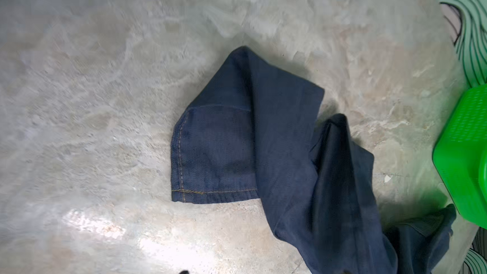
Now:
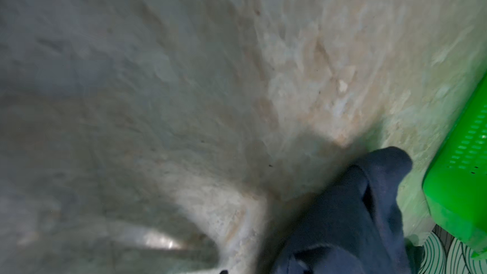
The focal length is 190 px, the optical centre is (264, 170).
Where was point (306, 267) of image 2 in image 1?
moved
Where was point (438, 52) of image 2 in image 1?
[414, 72]
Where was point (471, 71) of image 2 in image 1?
[445, 88]
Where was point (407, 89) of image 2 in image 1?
[400, 84]
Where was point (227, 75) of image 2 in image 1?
[339, 60]
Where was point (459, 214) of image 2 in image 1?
[459, 171]
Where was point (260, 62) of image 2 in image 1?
[346, 59]
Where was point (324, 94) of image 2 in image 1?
[363, 73]
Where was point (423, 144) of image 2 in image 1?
[422, 123]
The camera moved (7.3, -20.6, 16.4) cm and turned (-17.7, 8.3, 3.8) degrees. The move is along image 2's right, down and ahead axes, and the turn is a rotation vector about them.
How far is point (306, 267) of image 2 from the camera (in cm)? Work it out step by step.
In image 1: it moved, so can't triangulate
Depth: about 8.9 cm
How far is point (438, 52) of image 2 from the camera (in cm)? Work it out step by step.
In image 1: (414, 72)
Lens distortion: small, but non-square pixels can throw off triangulation
Depth: about 15.6 cm
